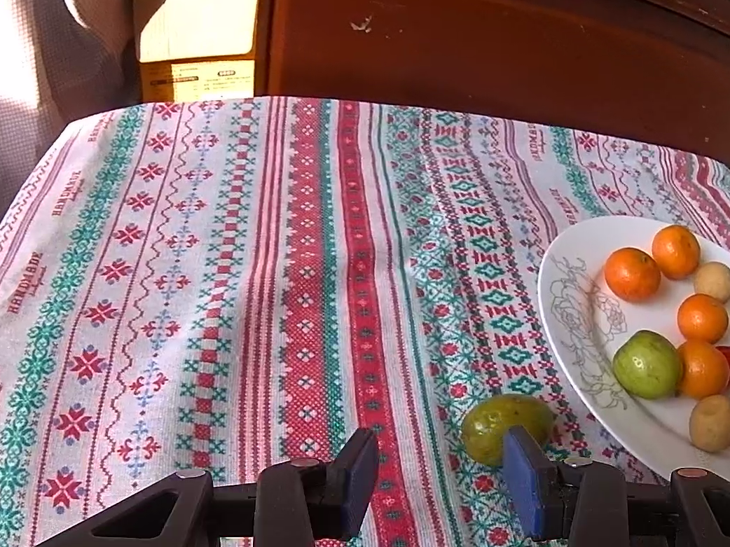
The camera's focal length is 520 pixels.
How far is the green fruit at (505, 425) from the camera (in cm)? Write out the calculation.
Physical span ≈ 3.6 cm
Endpoints: (464, 445), (547, 407)
Apparent span = √((547 − 464)² + (445 − 407)²) = 91 px
Depth = focal length × physical span ÷ apparent span = 520 × 3.6 ÷ 91 = 20.6 cm
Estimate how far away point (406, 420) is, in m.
0.21
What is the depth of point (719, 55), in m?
0.35
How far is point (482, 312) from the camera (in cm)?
25.6
